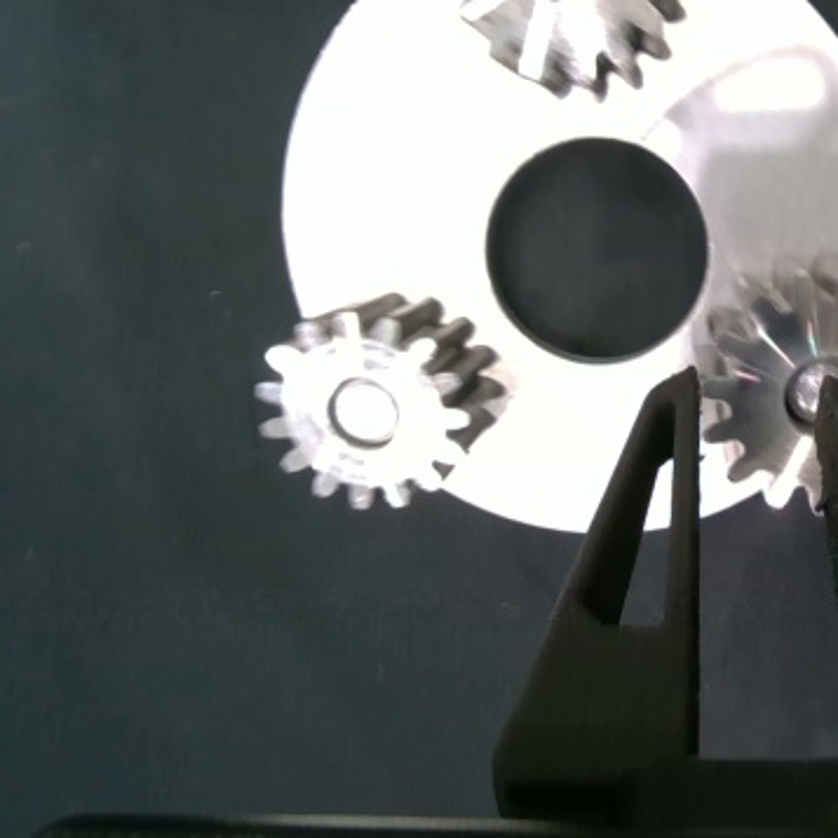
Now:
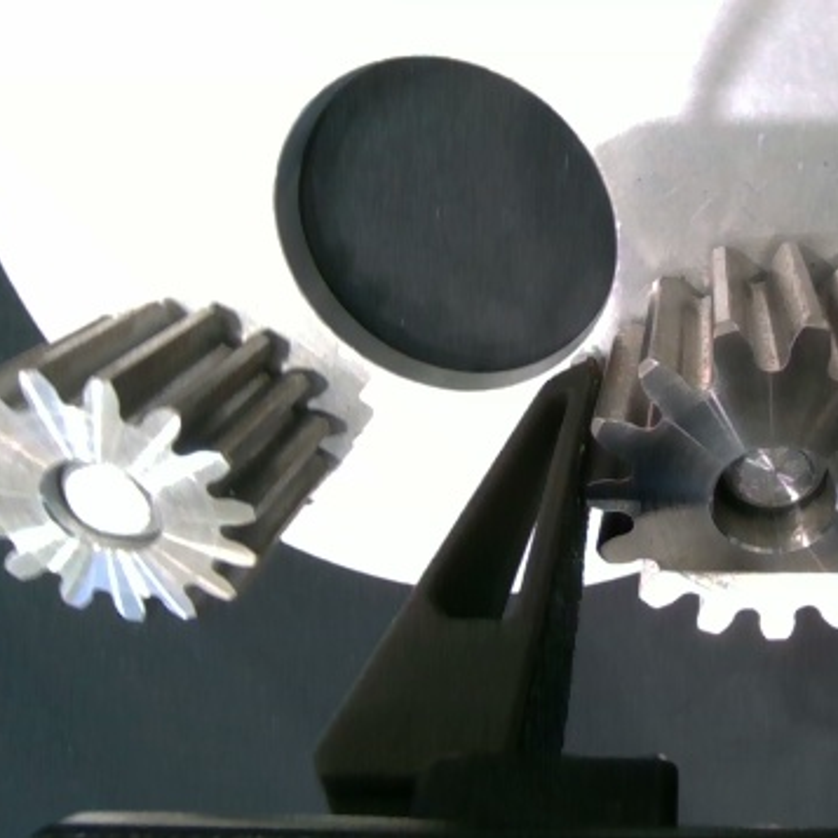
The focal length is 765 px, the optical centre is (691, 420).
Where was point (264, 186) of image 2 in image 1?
[477, 219]
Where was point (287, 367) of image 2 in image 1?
[471, 344]
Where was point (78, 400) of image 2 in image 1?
[370, 332]
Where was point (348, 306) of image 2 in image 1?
[516, 309]
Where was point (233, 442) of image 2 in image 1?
[455, 373]
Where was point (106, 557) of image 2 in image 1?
[353, 456]
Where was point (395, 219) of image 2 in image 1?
[556, 250]
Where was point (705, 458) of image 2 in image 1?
[777, 383]
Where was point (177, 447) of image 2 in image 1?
[427, 367]
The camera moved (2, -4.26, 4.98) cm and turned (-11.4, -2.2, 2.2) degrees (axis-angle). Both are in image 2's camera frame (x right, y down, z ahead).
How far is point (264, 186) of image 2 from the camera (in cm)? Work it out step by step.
Same point in image 1: (477, 219)
Lens distortion: small
Corrected for the turn = (477, 219) rotated by (11.4, 2.2, -2.2) degrees = (483, 57)
Shift in x = 483 - 264 = 219 px
Pixels from centre = 483 - 691 = -208 px
Depth = (focal length * move right - pixels from centre * move ahead) / shift = (765 * 2 - (-208) * 4.98) / 219 = (1530 - (-1035.84)) / 219 = 2565.84 / 219 = 11.7 cm
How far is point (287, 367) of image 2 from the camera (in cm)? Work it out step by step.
Same point in image 1: (471, 344)
Lens distortion: small
Corrected for the turn = (471, 344) rotated by (11.4, 2.2, -2.2) degrees = (489, 195)
Shift in x = 489 - 287 = 202 px
Pixels from centre = 489 - 691 = -202 px
Depth = (focal length * move right - pixels from centre * move ahead) / shift = (765 * 2 - (-202) * 4.98) / 202 = (1530 - (-1005.96)) / 202 = 2535.96 / 202 = 12.6 cm
